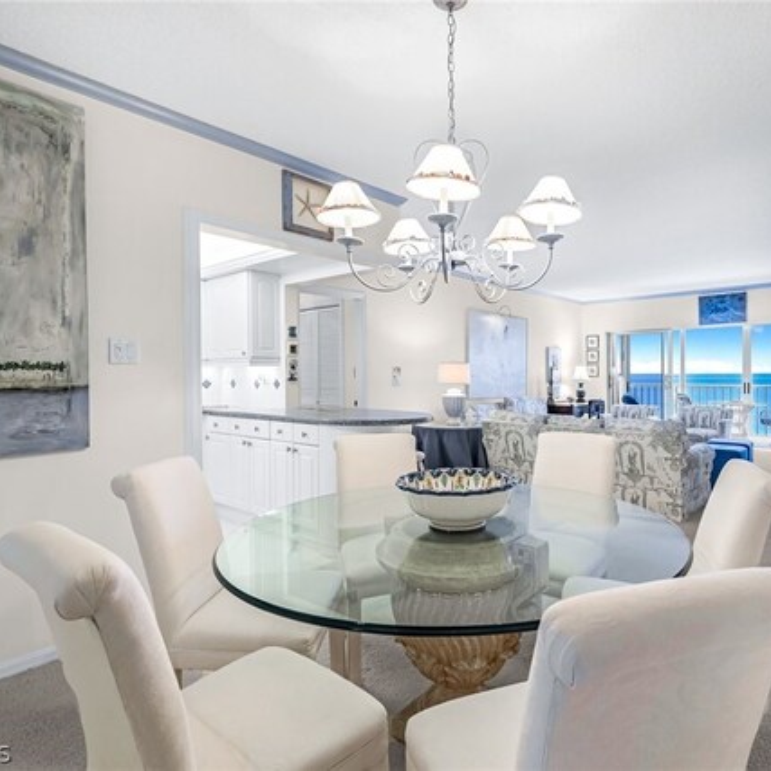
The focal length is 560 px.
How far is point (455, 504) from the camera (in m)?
1.77
